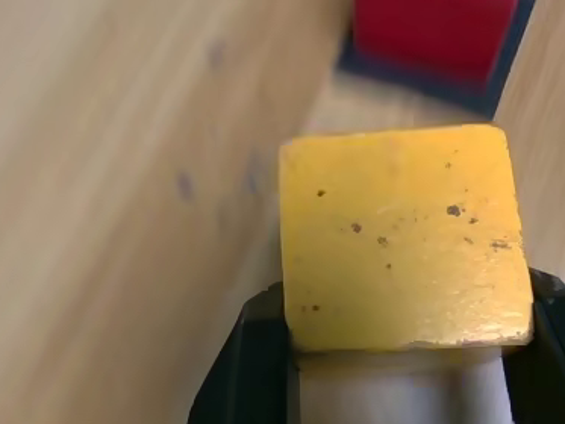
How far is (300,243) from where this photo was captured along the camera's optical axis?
0.363ft

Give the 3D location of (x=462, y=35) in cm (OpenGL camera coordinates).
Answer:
(4.9, 4.8, -16.4)

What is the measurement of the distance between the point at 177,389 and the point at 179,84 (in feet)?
0.303

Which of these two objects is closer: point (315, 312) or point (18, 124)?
point (315, 312)

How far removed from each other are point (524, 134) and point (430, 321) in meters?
0.099

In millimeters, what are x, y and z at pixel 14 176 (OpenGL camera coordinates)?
(-79, 10, -182)

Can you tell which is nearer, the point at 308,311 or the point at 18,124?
the point at 308,311

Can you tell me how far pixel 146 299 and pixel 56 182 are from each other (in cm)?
4.5

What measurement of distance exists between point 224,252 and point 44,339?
2.12 inches

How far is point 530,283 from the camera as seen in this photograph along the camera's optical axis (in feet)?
0.330

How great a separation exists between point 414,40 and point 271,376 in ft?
0.385

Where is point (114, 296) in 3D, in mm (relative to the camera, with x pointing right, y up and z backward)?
(-46, -23, -167)

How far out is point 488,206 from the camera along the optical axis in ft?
0.353

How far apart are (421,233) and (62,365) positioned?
4.16 inches

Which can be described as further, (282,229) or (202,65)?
(202,65)

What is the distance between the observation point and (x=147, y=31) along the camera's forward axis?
19.9cm

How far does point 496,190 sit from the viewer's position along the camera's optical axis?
0.357 feet

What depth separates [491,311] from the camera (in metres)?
0.100

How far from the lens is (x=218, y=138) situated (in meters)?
0.181

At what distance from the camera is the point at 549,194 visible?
0.561 feet

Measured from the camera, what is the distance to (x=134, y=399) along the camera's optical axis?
0.155 metres
